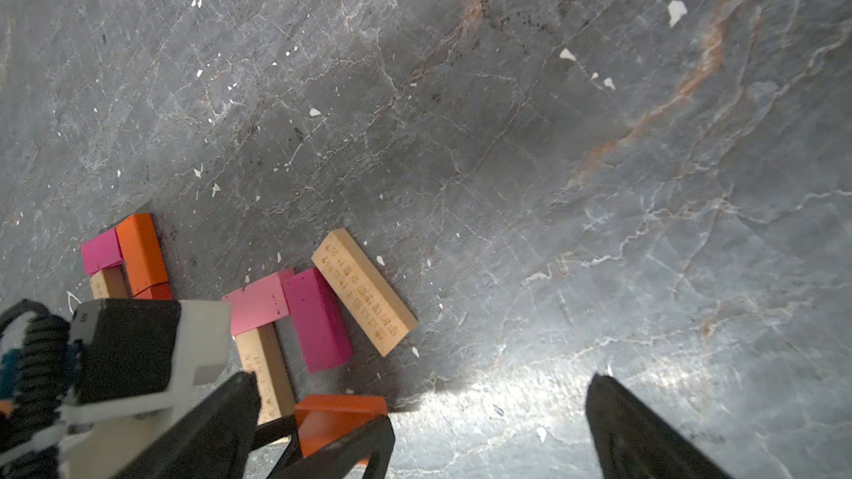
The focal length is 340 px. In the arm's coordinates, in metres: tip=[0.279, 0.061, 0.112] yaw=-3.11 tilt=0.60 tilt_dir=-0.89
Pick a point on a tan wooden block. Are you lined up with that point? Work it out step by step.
Tan wooden block: at (386, 320)
Spot straight below the gripper: (501, 293)
Error right in the picture ≈ -0.065 m
Error up in the picture ≈ -0.018 m
Picture right, in the arm's axes = (cos(yaw), sin(yaw)) = (cos(-3.11), sin(-3.11)) = (-1.000, -0.032)
Picture up, in the arm's axes = (-sin(yaw), cos(yaw)) = (0.032, -1.000)
Move = error right * picture right + error up * picture up = -0.065 * (-1.000, -0.032) + (-0.018) * (0.032, -1.000) = (0.064, 0.020) m
Goal = tip + move = (0.279, 0.061) + (0.064, 0.020) = (0.343, 0.081) m
Distance to move = sqrt(0.064^2 + 0.020^2) = 0.067 m
Lined up (within 0.02 m)? 0.067 >= 0.02, so no
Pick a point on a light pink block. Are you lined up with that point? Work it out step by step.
Light pink block: at (258, 302)
Spot straight below the gripper: (501, 293)
Error right in the picture ≈ -0.166 m
Error up in the picture ≈ -0.019 m
Picture right, in the arm's axes = (cos(yaw), sin(yaw)) = (cos(-3.11), sin(-3.11)) = (-1.000, -0.032)
Picture up, in the arm's axes = (-sin(yaw), cos(yaw)) = (0.032, -1.000)
Move = error right * picture right + error up * picture up = -0.166 * (-1.000, -0.032) + (-0.019) * (0.032, -1.000) = (0.165, 0.024) m
Goal = tip + move = (0.279, 0.061) + (0.165, 0.024) = (0.444, 0.085) m
Distance to move = sqrt(0.165^2 + 0.024^2) = 0.167 m
Lined up (within 0.02 m)? 0.167 >= 0.02, so no
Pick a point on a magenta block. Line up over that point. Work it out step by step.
Magenta block: at (312, 300)
Spot straight below the gripper: (501, 293)
Error right in the picture ≈ -0.118 m
Error up in the picture ≈ -0.012 m
Picture right, in the arm's axes = (cos(yaw), sin(yaw)) = (cos(-3.11), sin(-3.11)) = (-1.000, -0.032)
Picture up, in the arm's axes = (-sin(yaw), cos(yaw)) = (0.032, -1.000)
Move = error right * picture right + error up * picture up = -0.118 * (-1.000, -0.032) + (-0.012) * (0.032, -1.000) = (0.118, 0.016) m
Goal = tip + move = (0.279, 0.061) + (0.118, 0.016) = (0.397, 0.077) m
Distance to move = sqrt(0.118^2 + 0.016^2) = 0.119 m
Lined up before moving (within 0.02 m)? 0.119 >= 0.02, so no
